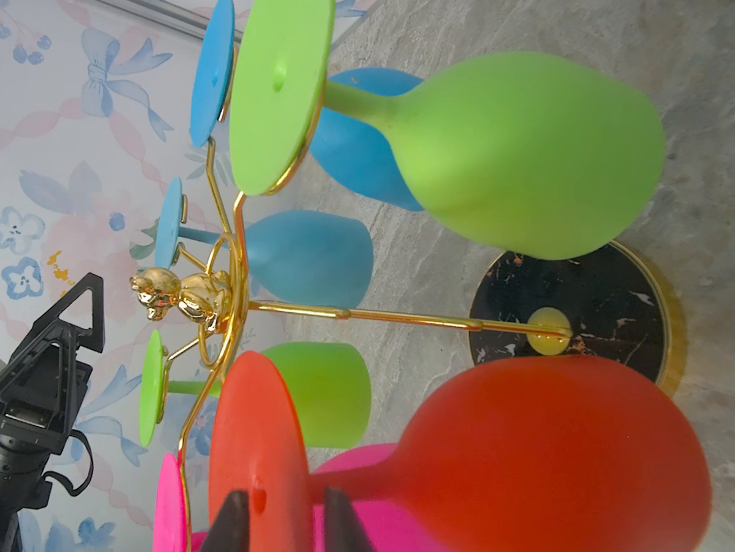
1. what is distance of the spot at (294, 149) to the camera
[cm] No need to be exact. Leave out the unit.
12
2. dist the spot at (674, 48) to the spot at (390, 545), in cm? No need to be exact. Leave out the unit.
37
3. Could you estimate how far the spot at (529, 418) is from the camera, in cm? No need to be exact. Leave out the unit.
15
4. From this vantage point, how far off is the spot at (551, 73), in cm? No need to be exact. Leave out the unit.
18
